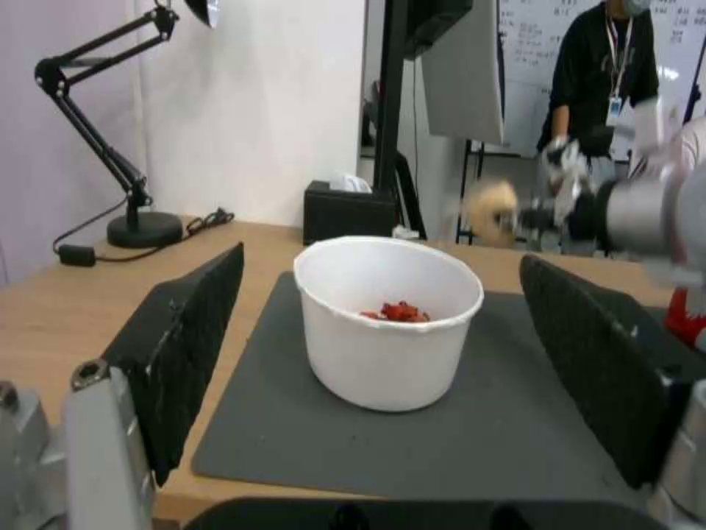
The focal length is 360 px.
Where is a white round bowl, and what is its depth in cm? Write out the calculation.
Pixel: (381, 365)
Endpoints: (301, 295), (461, 349)
Span in pixels = √((461 - 301)² + (349 - 295)²) = 169 px
Physical span ≈ 17.9 cm
Depth = focal length · physical span / span in pixels = 360 · 17.9 / 169 = 38.1 cm
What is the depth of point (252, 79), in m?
0.842
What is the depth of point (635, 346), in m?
0.087
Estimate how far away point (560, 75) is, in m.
2.030
